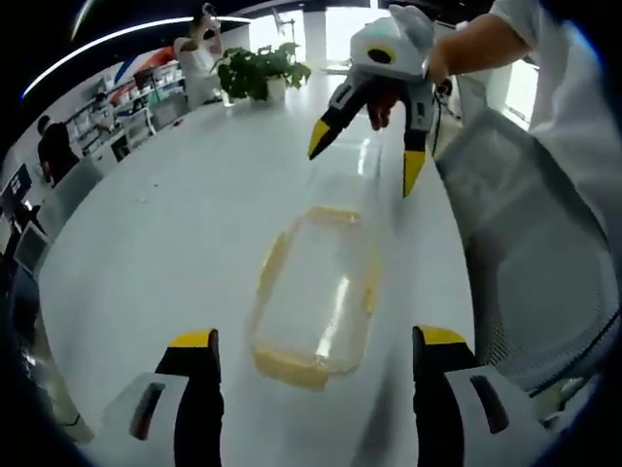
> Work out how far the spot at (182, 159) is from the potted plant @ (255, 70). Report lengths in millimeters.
407 mm
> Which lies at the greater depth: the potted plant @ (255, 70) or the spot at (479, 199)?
the potted plant @ (255, 70)
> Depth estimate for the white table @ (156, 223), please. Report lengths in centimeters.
27.8 cm
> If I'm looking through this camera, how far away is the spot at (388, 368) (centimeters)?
14.8 cm
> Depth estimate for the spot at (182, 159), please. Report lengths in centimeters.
43.1 cm
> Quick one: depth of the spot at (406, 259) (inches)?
8.7 in
